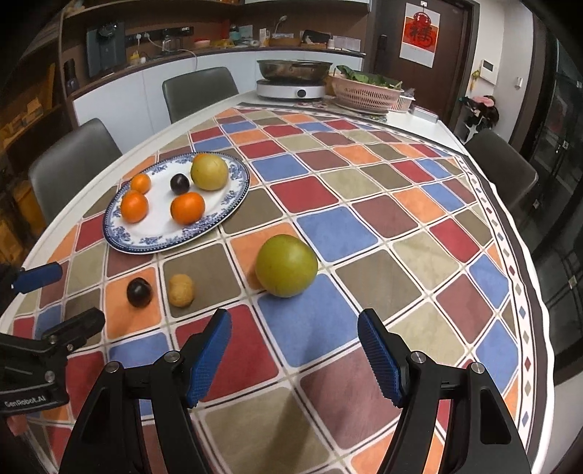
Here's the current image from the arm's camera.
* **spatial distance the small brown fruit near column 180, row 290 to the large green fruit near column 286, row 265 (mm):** 88
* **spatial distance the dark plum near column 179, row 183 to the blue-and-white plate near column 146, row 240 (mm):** 93
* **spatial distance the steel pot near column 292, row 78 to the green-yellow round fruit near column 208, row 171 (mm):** 564
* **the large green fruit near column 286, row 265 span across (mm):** 47
